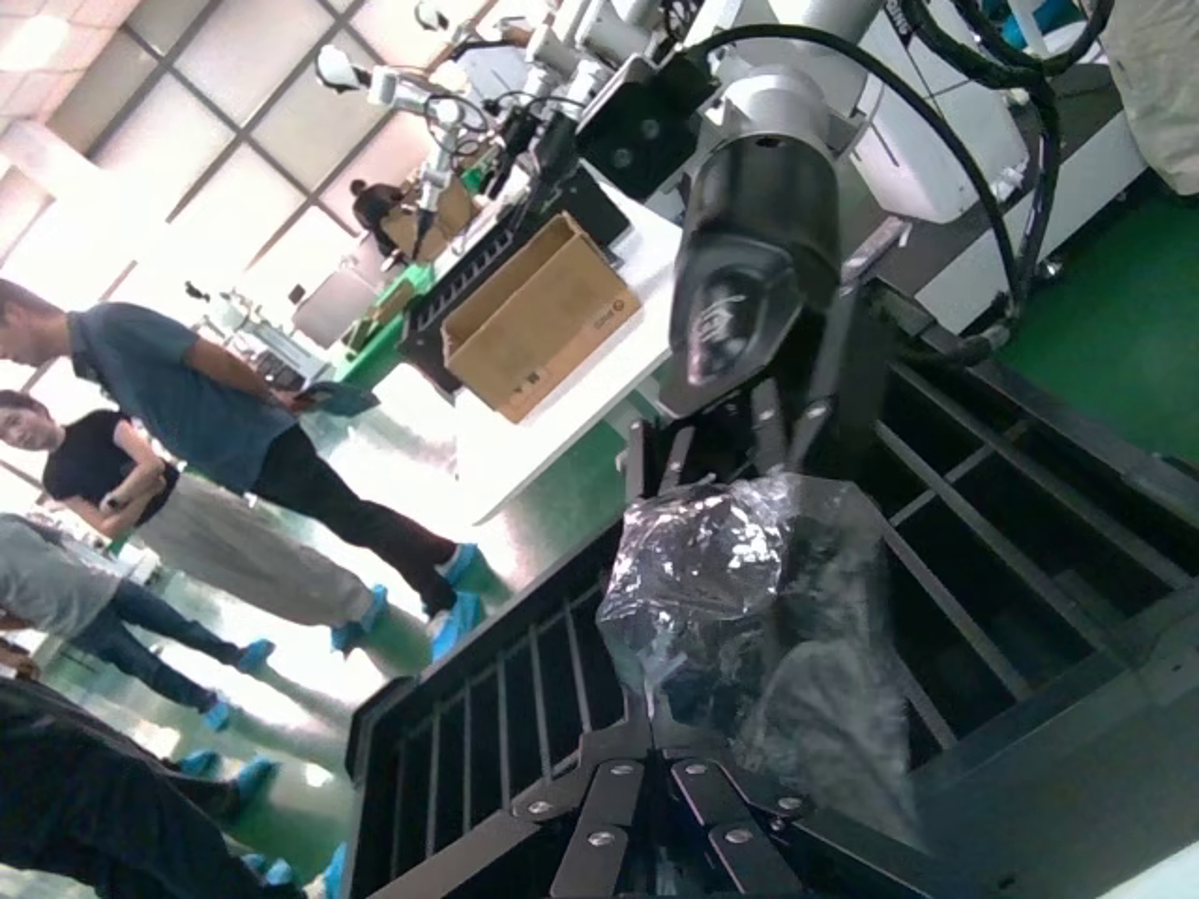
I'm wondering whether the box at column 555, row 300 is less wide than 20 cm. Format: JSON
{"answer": false}
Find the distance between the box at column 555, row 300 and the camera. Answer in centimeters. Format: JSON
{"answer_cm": 116.8}
